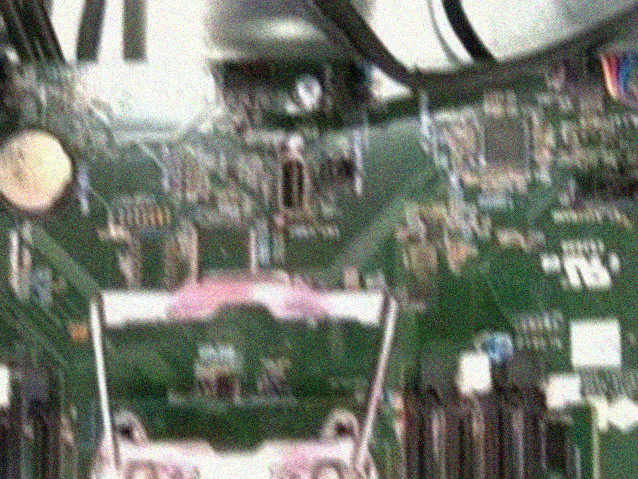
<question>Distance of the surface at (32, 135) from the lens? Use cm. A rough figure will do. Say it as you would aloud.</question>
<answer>twenty-two centimetres</answer>
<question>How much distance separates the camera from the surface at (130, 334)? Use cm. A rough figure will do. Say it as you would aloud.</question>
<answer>twenty-two centimetres</answer>
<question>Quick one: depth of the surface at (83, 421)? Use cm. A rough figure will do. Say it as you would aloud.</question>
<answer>twenty-two centimetres</answer>
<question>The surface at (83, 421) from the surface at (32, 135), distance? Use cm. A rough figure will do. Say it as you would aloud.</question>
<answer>seven centimetres</answer>
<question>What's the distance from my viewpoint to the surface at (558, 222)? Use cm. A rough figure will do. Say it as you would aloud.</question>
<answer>twenty-four centimetres</answer>
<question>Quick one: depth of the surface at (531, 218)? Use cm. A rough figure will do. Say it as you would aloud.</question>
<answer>twenty-four centimetres</answer>
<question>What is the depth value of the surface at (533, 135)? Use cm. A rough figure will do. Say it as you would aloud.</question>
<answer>twenty-five centimetres</answer>
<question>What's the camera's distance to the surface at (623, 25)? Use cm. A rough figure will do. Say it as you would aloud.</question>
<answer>twenty-four centimetres</answer>
